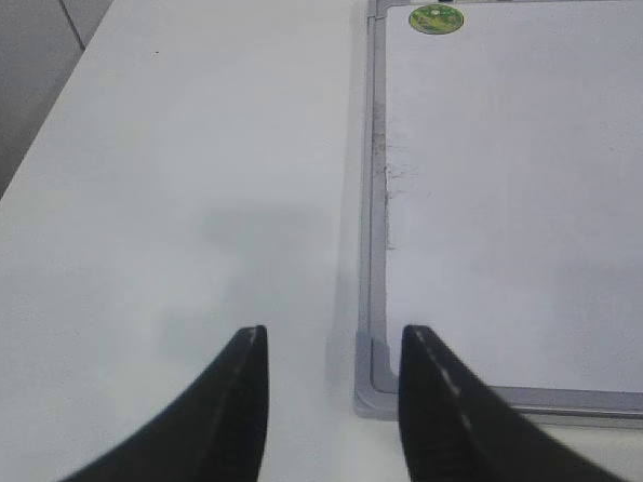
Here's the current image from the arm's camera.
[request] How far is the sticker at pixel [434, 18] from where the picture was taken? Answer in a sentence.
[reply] Looking through the camera, the sticker at pixel [434, 18] is about 49.9 centimeters away.
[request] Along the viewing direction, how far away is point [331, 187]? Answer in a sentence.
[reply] From where the picture was taken, point [331, 187] is about 39.4 centimeters away.
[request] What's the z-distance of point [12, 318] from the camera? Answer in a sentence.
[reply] From the viewpoint of this photo, point [12, 318] is 34.8 centimeters away.
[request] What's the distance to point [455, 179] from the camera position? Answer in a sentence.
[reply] The photo places point [455, 179] at a depth of 38.5 centimeters.
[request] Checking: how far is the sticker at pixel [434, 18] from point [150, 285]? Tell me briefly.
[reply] Straight-line distance, the sticker at pixel [434, 18] to point [150, 285]: 35.6 centimeters.
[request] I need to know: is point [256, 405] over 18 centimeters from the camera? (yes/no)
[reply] no
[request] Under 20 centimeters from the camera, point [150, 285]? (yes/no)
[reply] no
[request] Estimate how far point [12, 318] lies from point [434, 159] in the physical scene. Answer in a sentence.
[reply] The Euclidean distance from point [434, 159] to point [12, 318] measures 30.9 centimeters.
